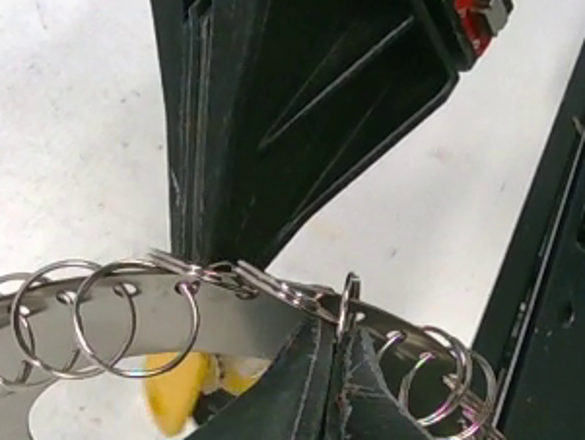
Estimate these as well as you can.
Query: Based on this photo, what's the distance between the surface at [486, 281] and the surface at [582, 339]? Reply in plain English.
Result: That's roughly 60 mm.
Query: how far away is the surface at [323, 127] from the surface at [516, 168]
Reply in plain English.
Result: It's about 321 mm.
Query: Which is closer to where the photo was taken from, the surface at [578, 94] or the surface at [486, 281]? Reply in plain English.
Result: I'd say the surface at [486, 281].
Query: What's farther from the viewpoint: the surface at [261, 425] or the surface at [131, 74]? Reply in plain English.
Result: Probably the surface at [131, 74].
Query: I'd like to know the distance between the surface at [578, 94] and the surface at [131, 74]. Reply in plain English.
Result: Just about 311 mm.
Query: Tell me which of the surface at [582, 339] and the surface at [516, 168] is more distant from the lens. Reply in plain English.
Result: That's the surface at [516, 168].
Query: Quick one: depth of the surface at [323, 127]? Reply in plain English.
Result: Depth: 183 mm.
